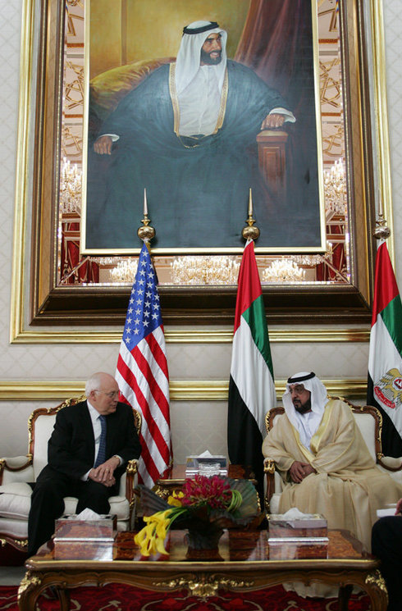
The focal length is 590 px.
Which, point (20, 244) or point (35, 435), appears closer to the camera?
point (35, 435)

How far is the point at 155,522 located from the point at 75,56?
4490 mm

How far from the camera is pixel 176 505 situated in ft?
8.40

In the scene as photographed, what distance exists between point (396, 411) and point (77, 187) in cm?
329

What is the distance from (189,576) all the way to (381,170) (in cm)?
401

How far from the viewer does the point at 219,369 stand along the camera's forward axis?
4.99 metres

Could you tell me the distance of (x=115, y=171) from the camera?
5256 millimetres

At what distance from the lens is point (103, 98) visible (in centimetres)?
538

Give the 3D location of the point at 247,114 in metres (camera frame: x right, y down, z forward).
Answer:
(0.42, -1.73, 5.32)

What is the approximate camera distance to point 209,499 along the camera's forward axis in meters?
2.48

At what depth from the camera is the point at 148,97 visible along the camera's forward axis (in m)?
5.37

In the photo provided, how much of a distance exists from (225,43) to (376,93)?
1465mm

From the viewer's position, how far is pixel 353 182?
17.0 ft

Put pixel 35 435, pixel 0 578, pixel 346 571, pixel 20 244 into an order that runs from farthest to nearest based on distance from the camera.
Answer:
pixel 20 244 > pixel 35 435 > pixel 0 578 > pixel 346 571

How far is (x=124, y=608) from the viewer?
302 centimetres

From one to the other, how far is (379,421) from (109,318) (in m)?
2.34

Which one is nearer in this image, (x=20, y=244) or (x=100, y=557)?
(x=100, y=557)

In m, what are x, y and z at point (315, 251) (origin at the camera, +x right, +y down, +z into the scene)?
(1.00, -0.47, 5.12)

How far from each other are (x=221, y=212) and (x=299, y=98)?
1.31m

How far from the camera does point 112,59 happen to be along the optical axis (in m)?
5.44

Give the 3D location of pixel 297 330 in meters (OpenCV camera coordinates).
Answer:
(0.83, 0.22, 5.02)

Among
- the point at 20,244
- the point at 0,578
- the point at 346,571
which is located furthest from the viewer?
the point at 20,244
